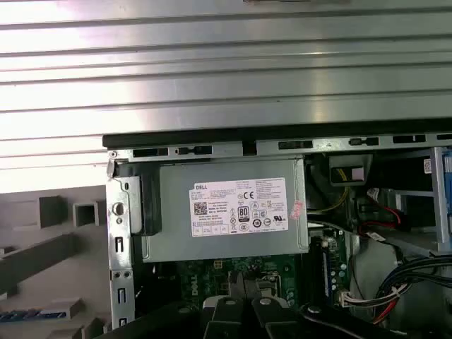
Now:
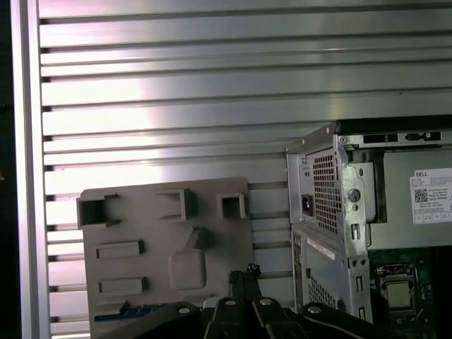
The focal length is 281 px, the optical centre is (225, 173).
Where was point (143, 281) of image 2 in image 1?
[10, 288]
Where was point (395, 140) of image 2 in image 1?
[165, 154]
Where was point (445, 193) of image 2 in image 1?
[225, 206]
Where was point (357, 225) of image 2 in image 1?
[121, 238]
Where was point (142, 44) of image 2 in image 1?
[17, 53]
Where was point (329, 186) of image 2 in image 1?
hidden
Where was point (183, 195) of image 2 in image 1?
[39, 204]
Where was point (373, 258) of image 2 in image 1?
[238, 266]
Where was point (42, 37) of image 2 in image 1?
out of view
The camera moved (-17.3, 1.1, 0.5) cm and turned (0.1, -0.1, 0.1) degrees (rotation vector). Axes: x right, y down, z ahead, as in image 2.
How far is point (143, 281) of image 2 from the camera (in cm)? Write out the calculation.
Same point in image 1: (10, 288)
Lens distortion: small
Corrected for the turn = (10, 288) rotated by (-0.1, 0.1, -0.1) degrees = (11, 289)
Parallax in x = 11 - 143 = -132 px
Pixels from centre = 11 - 225 = -214 px
Depth = (focal length * move right - pixels from centre * move ahead) / parallax = (281 * (-17.3) - (-214) * 0.5) / (-132) = (-4861.3 - (-107)) / (-132) = -4754.3 / (-132) = 36.0 cm
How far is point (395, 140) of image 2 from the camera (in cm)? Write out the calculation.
Same point in image 1: (165, 154)
Lens distortion: small
Corrected for the turn = (165, 154) rotated by (-0.1, 0.1, -0.1) degrees = (165, 155)
Parallax in x = 165 - 395 = -230 px
Pixels from centre = 165 - 225 = -60 px
Depth = (focal length * move right - pixels from centre * move ahead) / parallax = (281 * (-17.3) - (-60) * 0.5) / (-230) = (-4861.3 - (-30)) / (-230) = -4831.3 / (-230) = 21.0 cm
